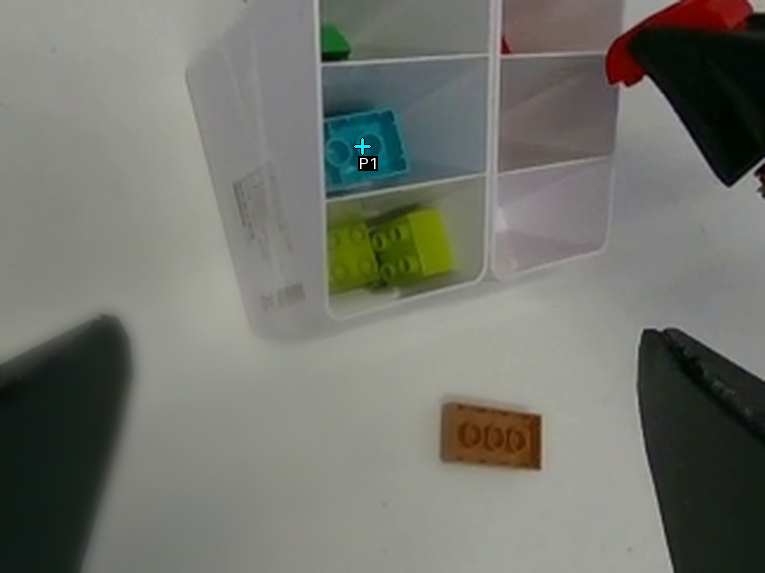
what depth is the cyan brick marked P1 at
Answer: Maybe 437 mm.
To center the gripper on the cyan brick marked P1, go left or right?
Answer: The cyan brick marked P1? left.
